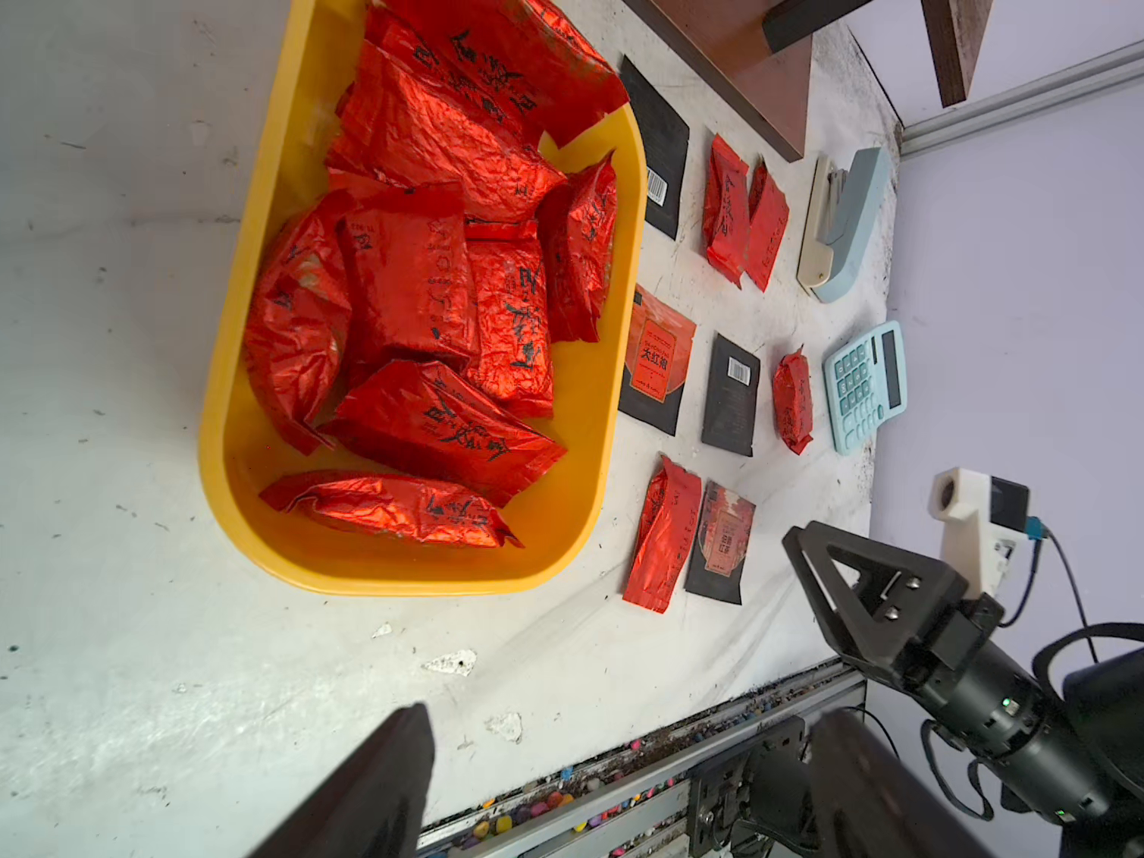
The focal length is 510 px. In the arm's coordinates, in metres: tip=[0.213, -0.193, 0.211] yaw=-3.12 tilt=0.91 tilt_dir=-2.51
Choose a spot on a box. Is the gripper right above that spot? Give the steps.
Box: at (426, 579)
Going straight down, the gripper lands at: (368, 601)
Offset right in the picture ≈ 0.022 m
Offset up in the picture ≈ 0.004 m
Picture right, in the arm's axes = (cos(yaw), sin(yaw)) = (cos(-3.12), sin(-3.12)) = (-1.000, -0.022)
Picture up, in the arm's axes = (-sin(yaw), cos(yaw)) = (0.022, -1.000)
Move = offset right · picture right + offset up · picture up = 0.022 · (-1.000, -0.022) + 0.004 · (0.022, -1.000) = (-0.022, -0.004) m
Target = tip + move = (0.213, -0.193) + (-0.022, -0.004) = (0.191, -0.197) m
Distance to move = √((-0.022)² + (-0.004)²) = 0.022 m
Lined up (within 0.02 m)? 0.022 ≥ 0.02, so no
